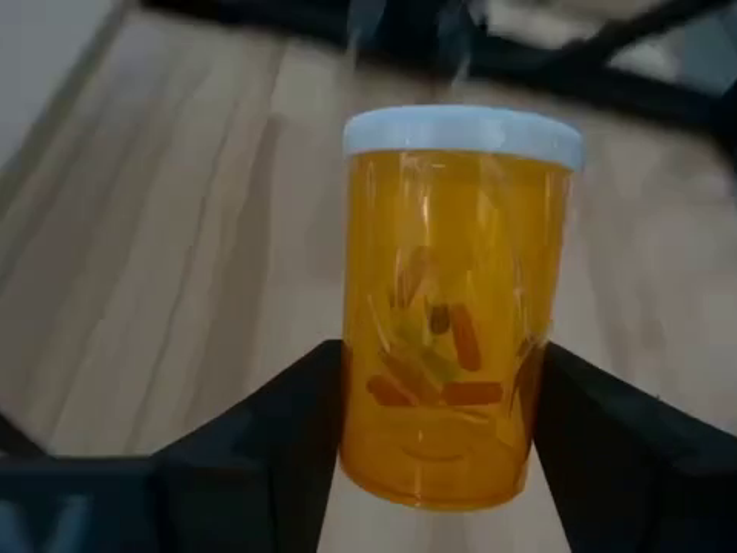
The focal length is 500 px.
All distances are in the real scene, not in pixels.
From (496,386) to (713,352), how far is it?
15.05 inches

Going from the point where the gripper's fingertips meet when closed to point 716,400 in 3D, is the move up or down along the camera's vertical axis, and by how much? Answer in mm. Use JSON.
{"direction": "down", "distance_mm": 71}

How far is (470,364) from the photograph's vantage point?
0.275ft

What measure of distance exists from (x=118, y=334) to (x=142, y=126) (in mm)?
173

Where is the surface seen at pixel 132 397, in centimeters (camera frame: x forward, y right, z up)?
(27.1, -12.6, -6.5)

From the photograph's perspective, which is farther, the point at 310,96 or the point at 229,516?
the point at 310,96

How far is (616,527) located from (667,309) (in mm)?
381

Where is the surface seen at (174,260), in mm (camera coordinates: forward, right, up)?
(322, -123, 10)

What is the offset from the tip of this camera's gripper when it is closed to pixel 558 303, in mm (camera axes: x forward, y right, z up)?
(259, 127, 0)

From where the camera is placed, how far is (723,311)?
401 millimetres

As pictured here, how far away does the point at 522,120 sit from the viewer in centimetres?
7.8

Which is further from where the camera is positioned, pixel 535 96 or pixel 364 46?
pixel 535 96

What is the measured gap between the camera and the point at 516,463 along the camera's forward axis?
0.090 meters

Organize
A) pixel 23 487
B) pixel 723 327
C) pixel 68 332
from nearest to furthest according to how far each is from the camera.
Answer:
pixel 23 487 < pixel 68 332 < pixel 723 327

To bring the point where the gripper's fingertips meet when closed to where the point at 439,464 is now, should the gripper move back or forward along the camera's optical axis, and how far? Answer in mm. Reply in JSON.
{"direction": "back", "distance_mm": 23}

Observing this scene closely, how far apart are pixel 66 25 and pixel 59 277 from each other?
0.506 feet

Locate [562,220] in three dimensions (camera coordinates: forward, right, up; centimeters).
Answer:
(8.9, 3.5, 1.0)

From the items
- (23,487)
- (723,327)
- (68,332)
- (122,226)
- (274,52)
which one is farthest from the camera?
(274,52)

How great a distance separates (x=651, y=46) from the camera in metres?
0.626

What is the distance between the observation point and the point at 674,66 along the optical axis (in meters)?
0.606

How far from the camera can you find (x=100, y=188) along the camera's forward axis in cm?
34.1

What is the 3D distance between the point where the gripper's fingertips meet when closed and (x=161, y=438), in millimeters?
207

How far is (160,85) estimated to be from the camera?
408mm

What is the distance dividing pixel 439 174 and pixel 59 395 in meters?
0.264

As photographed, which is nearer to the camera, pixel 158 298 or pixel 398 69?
pixel 158 298

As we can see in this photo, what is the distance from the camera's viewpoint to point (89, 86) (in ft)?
1.285

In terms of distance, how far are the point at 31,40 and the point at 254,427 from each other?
199 millimetres
